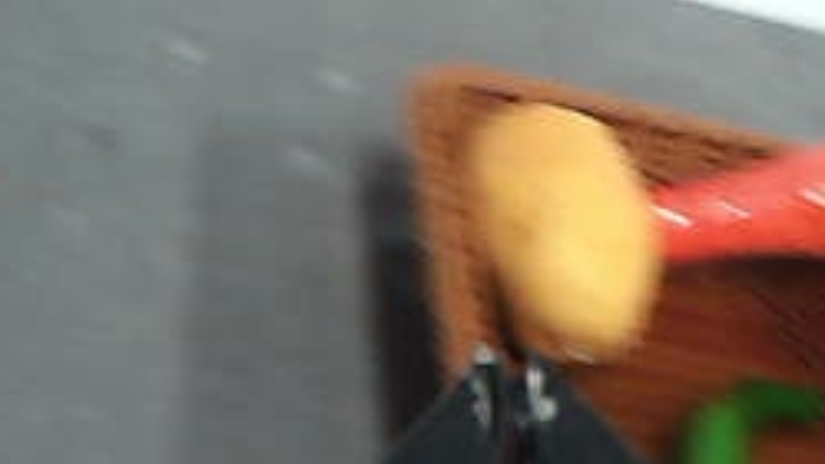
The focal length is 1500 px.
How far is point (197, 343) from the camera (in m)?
0.46
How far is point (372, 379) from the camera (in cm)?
47.2
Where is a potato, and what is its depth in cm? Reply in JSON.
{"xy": [571, 243], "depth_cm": 45.7}
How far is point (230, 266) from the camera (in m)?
0.50
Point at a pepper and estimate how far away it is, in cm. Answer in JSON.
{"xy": [720, 432], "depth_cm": 45.2}
